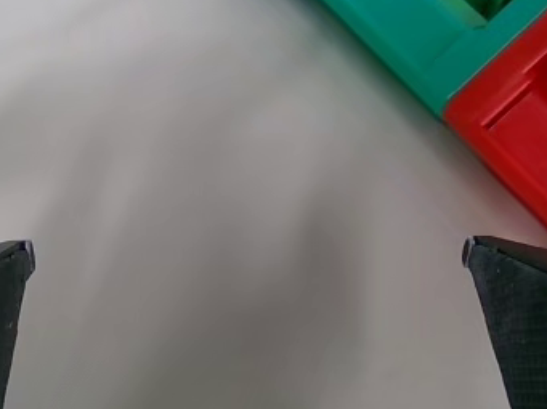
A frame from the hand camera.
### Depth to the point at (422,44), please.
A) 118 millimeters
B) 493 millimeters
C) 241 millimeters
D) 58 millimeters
C) 241 millimeters

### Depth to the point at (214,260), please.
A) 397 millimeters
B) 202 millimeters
B) 202 millimeters

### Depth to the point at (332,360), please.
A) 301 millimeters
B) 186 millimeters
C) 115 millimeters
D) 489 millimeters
B) 186 millimeters

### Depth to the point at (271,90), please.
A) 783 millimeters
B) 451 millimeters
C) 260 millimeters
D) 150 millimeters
C) 260 millimeters

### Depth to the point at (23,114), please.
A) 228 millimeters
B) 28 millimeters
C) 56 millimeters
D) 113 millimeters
A) 228 millimeters

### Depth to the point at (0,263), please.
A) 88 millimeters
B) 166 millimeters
A) 88 millimeters

